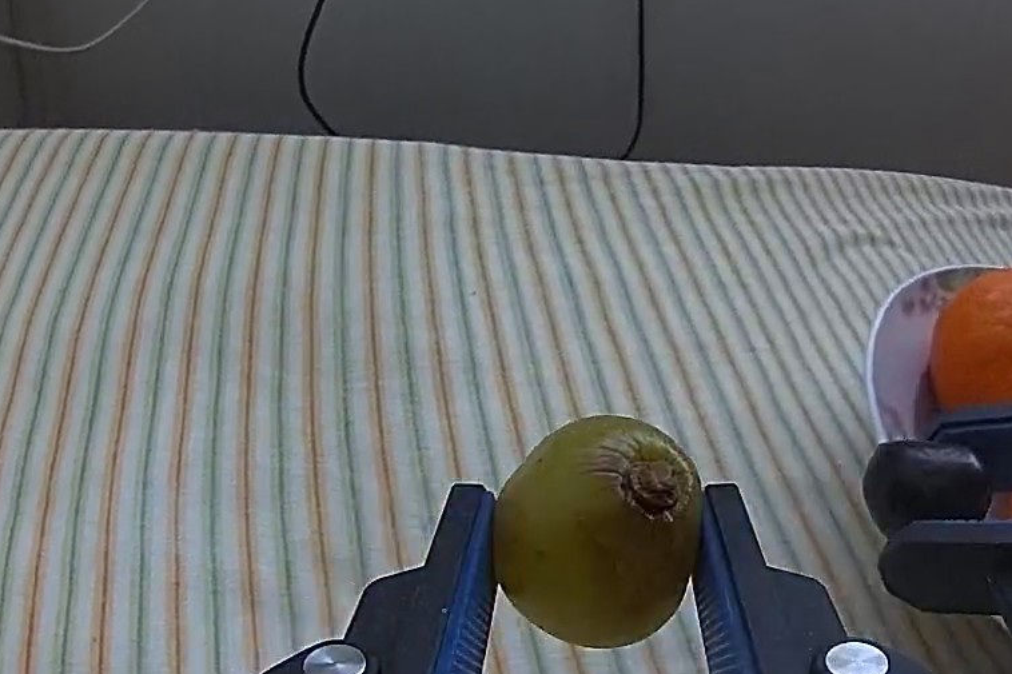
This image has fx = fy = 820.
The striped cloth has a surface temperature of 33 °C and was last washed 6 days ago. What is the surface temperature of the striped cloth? 33 °C
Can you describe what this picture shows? A gripper holds a greenish-brown round fruit above a striped cloth, with a pale dish, another fruit and a second gripper holding a dark object at the right.
What does the green kiwi at (597, 529) measure across? ~2.8 centimeters
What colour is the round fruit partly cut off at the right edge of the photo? The fruit at the right edge is orange.
What's the camera depth reading for the striped sheet at (76, 373)? ~19.8 centimeters
